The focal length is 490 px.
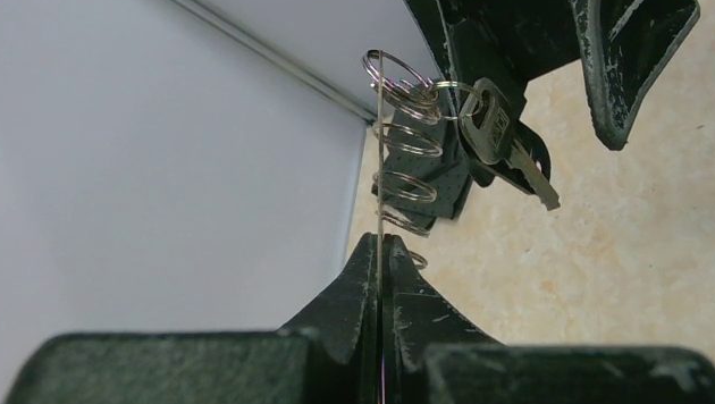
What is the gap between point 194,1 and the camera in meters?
0.905

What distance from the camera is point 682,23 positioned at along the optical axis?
6.78 inches

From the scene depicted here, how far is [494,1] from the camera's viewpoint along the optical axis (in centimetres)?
21.4

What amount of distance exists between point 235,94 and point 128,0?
23.3cm

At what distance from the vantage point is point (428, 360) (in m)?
0.040

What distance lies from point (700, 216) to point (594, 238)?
11.1 centimetres

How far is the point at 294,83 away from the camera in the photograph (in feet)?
3.369

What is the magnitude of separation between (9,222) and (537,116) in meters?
0.730

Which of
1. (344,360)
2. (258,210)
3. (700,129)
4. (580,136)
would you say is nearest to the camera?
(344,360)

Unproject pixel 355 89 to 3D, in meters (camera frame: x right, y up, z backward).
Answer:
(-0.002, 0.245, -1.055)

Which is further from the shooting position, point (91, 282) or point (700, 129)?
point (91, 282)

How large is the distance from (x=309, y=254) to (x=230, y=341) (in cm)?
90.7

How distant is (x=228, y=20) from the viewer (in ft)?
3.071

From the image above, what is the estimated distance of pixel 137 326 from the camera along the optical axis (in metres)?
0.721

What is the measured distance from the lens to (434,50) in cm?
20.6

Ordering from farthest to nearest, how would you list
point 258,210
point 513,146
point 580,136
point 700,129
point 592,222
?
point 258,210 > point 580,136 > point 592,222 > point 700,129 > point 513,146

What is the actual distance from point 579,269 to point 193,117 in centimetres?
66.2

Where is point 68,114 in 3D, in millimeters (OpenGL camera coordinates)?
(-426, 131, -739)

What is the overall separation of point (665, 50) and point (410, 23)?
0.751 meters

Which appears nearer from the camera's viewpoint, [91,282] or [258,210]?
[91,282]

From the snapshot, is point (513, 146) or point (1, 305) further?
point (1, 305)

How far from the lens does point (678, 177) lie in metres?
0.495

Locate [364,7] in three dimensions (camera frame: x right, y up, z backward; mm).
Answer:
(14, 346, -857)
